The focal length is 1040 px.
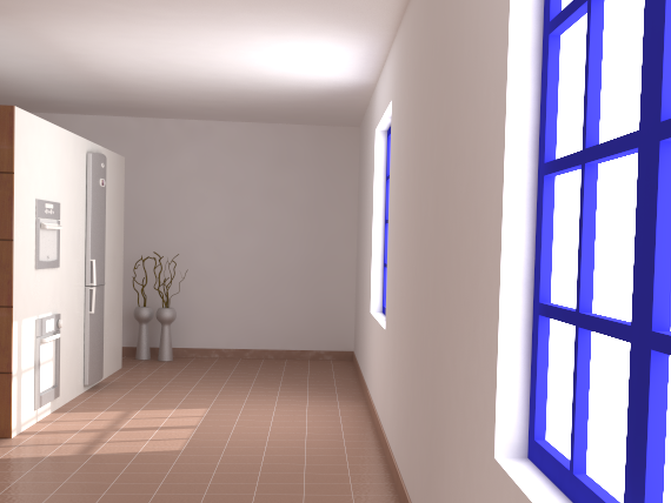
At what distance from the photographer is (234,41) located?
6.78 meters

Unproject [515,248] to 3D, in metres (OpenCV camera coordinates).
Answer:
(0.44, -0.01, 2.55)

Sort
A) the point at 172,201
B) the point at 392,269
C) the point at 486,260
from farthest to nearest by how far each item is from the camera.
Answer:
1. the point at 172,201
2. the point at 392,269
3. the point at 486,260

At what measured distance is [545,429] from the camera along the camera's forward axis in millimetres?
2495

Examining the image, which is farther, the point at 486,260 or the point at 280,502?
the point at 280,502

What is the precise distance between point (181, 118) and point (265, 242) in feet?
5.04

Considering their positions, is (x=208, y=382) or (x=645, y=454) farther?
(x=208, y=382)

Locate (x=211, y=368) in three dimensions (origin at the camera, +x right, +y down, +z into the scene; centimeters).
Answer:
(-120, 114, 1026)

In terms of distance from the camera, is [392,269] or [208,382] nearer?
[392,269]

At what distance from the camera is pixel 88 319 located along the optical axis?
8483 mm

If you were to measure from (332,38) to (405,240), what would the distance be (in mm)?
1803

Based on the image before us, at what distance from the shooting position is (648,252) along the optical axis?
1.68 m

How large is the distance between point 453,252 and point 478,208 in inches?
20.1

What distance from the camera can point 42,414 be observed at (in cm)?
724

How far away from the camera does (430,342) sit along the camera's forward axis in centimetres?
403

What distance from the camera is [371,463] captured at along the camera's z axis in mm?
5863

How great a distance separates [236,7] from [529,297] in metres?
3.70

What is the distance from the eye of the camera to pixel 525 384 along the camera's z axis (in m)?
2.55

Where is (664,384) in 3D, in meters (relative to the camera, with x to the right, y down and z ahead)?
(0.53, 0.22, 1.64)

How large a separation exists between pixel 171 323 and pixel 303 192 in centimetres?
195

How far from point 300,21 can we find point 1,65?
3.10 m

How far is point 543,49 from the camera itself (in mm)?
2540

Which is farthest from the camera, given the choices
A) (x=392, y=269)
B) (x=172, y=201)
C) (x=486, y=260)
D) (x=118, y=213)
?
(x=172, y=201)
